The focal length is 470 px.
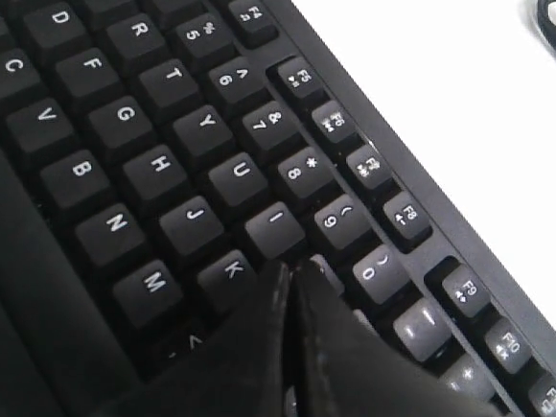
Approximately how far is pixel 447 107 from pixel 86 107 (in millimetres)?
141

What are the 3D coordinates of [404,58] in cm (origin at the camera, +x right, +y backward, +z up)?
(5.4, -20.1, 6.4)

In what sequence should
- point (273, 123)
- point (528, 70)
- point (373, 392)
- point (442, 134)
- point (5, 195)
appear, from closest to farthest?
point (373, 392), point (5, 195), point (273, 123), point (442, 134), point (528, 70)

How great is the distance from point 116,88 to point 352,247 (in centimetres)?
8.6

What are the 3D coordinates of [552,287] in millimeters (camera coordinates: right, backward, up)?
(105, -183, -30)

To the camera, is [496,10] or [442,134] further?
[496,10]

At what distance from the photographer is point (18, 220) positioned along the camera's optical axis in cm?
12.6

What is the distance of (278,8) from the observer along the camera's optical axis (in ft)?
0.545

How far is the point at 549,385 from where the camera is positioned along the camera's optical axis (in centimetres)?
14.0

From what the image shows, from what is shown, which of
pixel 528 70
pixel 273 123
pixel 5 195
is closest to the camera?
pixel 5 195

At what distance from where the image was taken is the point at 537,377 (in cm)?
14.0

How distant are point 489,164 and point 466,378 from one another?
0.309 ft

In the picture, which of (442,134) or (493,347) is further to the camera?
(442,134)

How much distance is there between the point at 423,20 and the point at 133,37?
0.131 metres

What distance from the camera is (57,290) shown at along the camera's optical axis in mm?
123

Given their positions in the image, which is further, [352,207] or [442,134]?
[442,134]

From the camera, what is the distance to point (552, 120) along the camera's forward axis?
209 mm

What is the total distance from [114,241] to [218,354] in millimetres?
67

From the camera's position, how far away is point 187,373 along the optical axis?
2.64 inches

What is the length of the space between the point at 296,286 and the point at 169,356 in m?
0.044

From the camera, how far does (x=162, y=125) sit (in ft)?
0.470

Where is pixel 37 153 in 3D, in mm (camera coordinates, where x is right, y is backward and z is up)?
(-66, -131, 15)

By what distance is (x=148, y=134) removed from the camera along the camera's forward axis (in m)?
0.140
